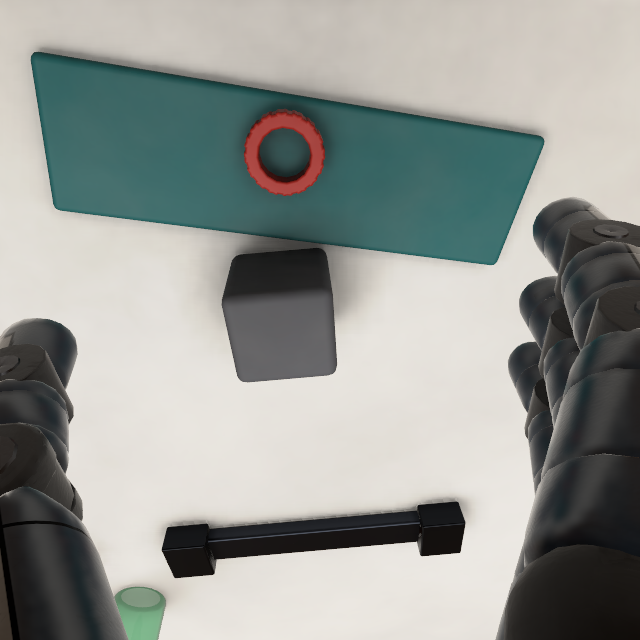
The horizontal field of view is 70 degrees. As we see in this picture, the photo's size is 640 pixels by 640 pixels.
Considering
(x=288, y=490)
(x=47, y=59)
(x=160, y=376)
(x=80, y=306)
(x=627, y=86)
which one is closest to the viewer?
(x=47, y=59)

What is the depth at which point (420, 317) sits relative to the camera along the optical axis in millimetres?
322

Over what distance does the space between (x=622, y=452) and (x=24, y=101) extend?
0.292 meters

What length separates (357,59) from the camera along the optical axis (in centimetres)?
23.4

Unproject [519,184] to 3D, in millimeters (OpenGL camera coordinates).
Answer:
(116, 79, -265)

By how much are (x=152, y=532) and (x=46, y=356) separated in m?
0.394

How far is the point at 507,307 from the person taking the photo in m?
0.321

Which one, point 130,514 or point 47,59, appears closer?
point 47,59

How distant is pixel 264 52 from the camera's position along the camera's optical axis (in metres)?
0.230

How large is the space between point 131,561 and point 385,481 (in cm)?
27.4

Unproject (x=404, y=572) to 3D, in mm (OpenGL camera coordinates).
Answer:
(93, -278, -504)

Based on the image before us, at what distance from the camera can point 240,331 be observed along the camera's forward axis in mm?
248

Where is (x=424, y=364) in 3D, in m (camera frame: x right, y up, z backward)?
(0.079, -0.034, -0.345)

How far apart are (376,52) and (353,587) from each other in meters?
0.521

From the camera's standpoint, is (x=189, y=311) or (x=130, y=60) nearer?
(x=130, y=60)

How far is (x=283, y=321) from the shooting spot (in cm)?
24.6

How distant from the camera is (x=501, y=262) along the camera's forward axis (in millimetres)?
301

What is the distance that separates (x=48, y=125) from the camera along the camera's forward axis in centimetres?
23.6

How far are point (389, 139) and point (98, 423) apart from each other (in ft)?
0.984

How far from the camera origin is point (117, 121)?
236mm

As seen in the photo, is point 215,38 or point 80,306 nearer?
point 215,38

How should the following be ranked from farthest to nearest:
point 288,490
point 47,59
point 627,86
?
point 288,490, point 627,86, point 47,59

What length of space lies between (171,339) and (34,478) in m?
0.246
